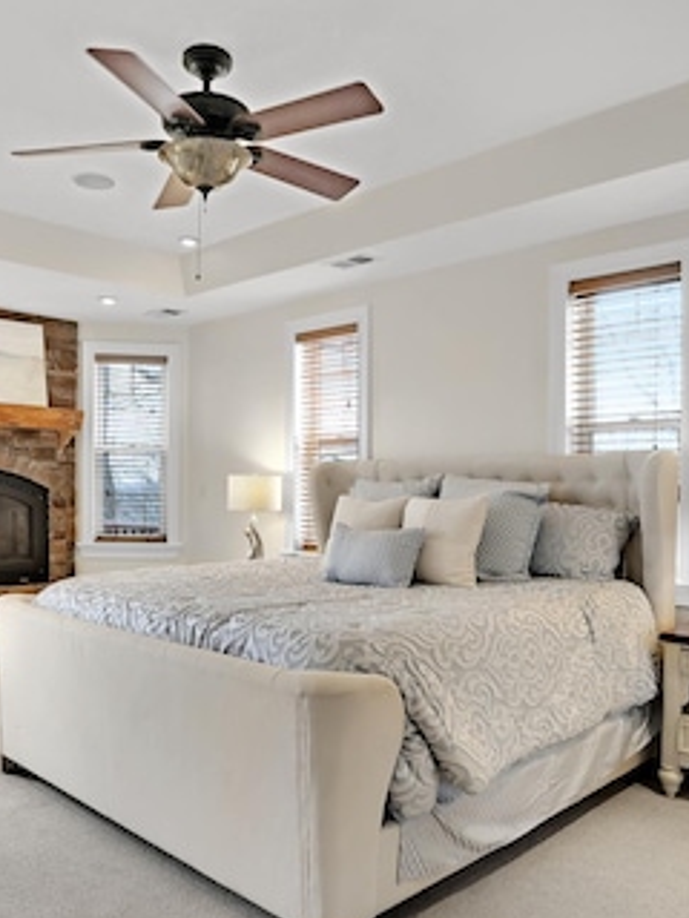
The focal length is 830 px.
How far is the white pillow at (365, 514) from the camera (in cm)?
403.3
